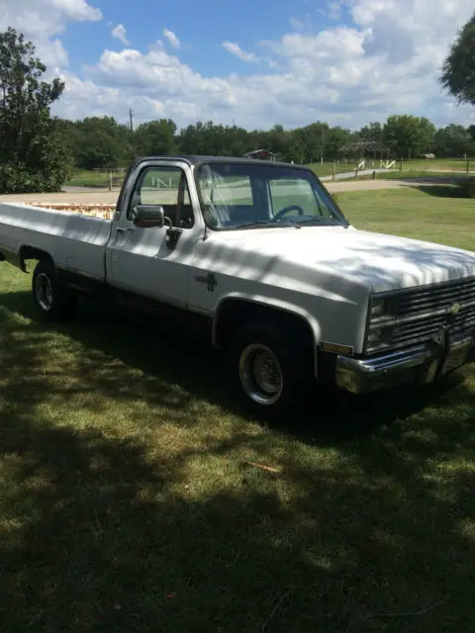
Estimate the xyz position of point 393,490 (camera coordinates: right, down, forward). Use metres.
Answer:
(0.92, 1.02, 3.38)

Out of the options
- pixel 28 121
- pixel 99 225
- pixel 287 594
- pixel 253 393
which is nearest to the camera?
pixel 287 594

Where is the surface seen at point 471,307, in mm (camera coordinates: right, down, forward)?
(1717, -69, 4215)

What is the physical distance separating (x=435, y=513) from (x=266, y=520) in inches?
36.8

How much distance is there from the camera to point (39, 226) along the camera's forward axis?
6.61 meters

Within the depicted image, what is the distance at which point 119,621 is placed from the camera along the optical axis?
7.91 ft

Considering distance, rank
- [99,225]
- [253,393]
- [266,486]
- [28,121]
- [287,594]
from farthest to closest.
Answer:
[28,121], [99,225], [253,393], [266,486], [287,594]

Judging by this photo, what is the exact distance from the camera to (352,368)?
3.45 m

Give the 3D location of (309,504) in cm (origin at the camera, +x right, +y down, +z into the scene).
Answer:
(40, 106, 323)

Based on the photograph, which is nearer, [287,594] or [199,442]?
[287,594]

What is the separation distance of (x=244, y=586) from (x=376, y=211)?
2234 centimetres

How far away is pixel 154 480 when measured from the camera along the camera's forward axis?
11.3 ft

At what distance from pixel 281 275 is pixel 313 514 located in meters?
1.54

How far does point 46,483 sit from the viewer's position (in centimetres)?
340

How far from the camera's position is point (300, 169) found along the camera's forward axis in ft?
17.9

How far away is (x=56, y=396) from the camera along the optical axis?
462 cm

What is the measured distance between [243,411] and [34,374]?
1980 mm

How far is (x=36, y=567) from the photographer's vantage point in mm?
2709

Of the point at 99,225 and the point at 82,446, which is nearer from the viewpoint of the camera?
the point at 82,446

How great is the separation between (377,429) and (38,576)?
8.12 ft

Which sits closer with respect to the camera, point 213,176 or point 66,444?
point 66,444

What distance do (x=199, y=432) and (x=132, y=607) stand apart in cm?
165

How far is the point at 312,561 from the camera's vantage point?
2.76 m
